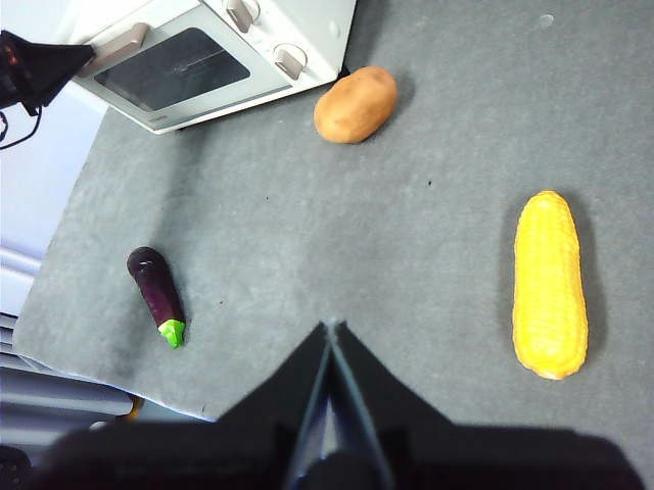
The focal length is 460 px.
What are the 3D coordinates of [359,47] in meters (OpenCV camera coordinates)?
(0.029, -0.240, 0.565)

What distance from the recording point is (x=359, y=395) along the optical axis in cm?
8.9

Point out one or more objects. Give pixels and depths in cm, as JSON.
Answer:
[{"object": "small purple eggplant", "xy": [156, 297], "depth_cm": 56.2}]

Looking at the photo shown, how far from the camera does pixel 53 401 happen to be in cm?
147.8

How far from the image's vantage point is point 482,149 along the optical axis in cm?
41.4

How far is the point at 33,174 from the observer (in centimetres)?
136.6

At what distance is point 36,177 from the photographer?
1.376 meters

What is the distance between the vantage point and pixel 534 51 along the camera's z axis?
1.380 ft

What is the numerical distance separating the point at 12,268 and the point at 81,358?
919mm

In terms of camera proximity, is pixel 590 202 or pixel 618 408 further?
pixel 590 202

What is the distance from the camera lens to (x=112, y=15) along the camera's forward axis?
1.586 feet

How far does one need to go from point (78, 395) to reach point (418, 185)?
1.568 meters

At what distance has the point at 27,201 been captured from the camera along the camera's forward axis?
1.372m

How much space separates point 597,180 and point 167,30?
438mm

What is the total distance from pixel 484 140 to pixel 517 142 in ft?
0.097

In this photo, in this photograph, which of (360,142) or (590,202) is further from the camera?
(360,142)

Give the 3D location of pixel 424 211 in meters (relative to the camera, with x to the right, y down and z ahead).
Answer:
(0.083, -0.029, 0.425)

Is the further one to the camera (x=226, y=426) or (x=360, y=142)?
(x=360, y=142)
